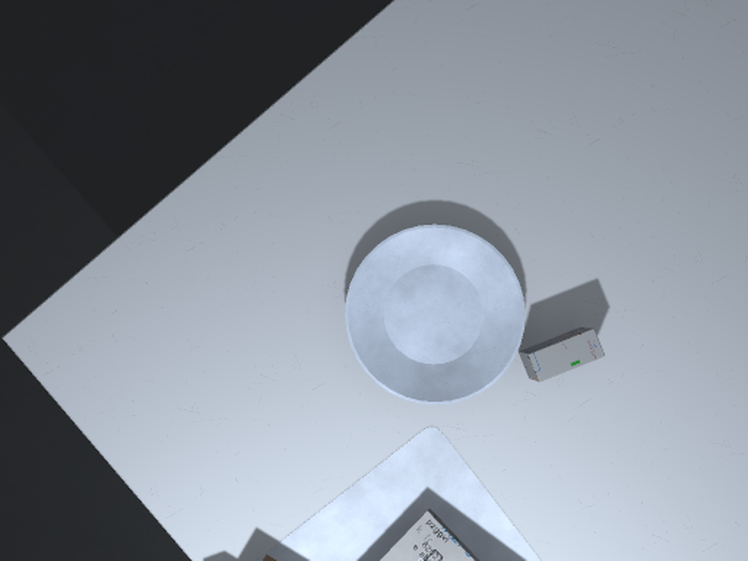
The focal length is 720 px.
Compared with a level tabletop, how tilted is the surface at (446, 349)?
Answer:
0 deg
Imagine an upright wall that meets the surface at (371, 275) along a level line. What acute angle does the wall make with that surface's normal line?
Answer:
32 deg
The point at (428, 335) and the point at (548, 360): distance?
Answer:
12.4 cm
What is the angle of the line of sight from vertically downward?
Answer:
3 deg
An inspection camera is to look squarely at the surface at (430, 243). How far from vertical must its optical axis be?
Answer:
32 deg
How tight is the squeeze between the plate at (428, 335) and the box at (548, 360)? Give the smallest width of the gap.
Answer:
0.6 cm
